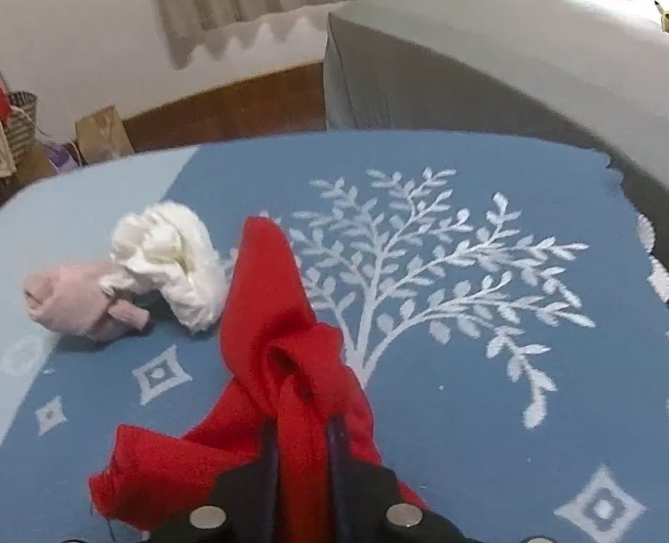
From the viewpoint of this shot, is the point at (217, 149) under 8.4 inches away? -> no
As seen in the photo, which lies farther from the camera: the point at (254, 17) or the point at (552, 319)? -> the point at (254, 17)
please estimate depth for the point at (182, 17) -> 64.4 inches
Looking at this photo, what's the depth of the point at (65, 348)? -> 8.5 inches
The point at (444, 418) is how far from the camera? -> 6.1 inches
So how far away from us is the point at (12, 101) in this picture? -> 49.1 inches
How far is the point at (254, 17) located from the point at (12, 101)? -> 42.0 inches
